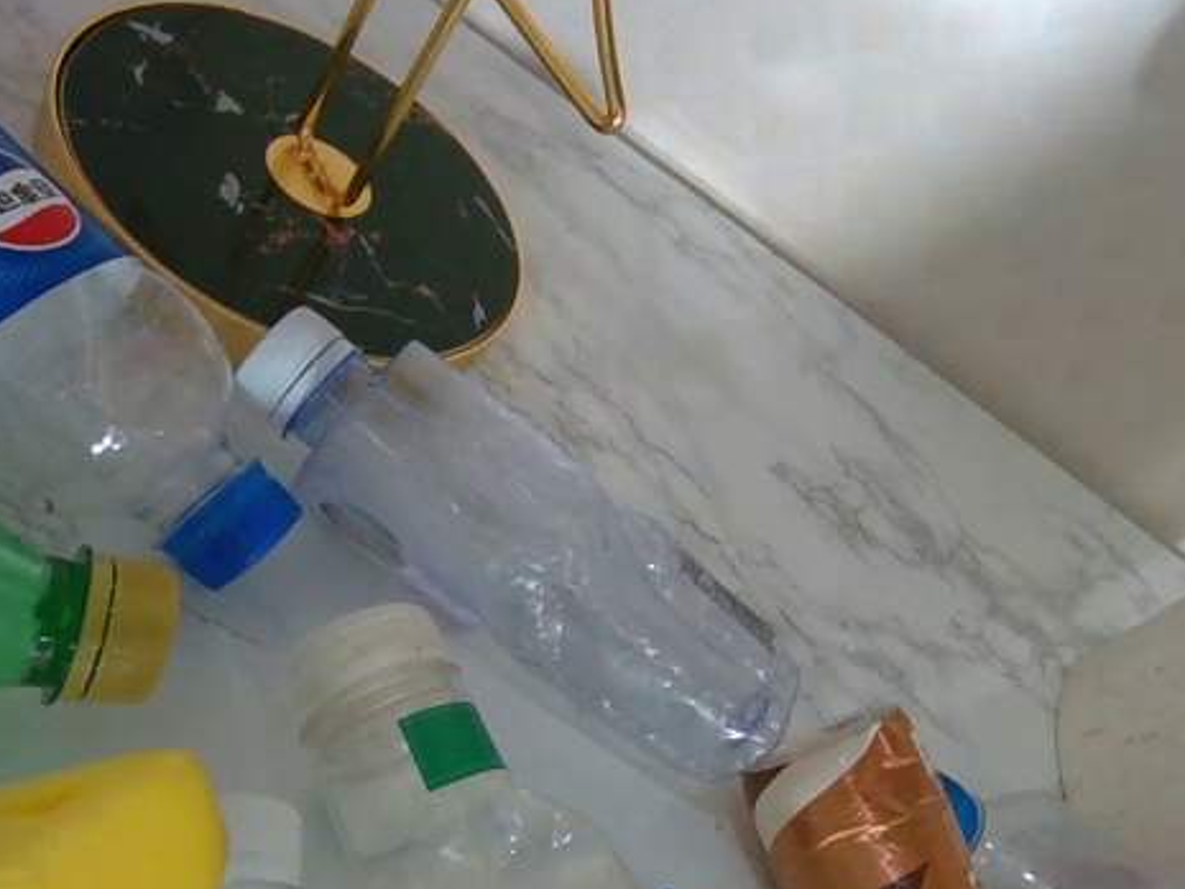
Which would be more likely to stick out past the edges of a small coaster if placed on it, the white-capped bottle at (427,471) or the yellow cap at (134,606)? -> the white-capped bottle
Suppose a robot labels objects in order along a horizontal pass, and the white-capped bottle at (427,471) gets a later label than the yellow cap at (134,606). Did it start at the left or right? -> left
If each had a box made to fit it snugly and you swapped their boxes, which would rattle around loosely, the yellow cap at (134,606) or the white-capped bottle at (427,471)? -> the yellow cap
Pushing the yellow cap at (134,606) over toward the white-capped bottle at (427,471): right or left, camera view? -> right
